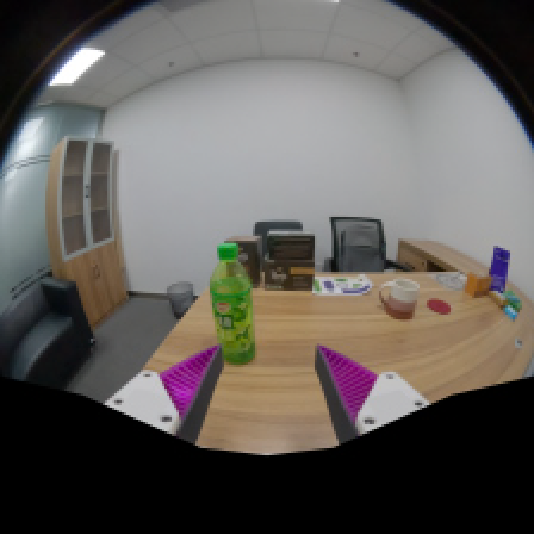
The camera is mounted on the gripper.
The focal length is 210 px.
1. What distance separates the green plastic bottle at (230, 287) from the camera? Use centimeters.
28.4
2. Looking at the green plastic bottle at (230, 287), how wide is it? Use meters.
0.056
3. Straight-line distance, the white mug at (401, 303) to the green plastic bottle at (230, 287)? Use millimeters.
390
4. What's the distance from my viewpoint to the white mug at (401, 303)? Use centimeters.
40.9
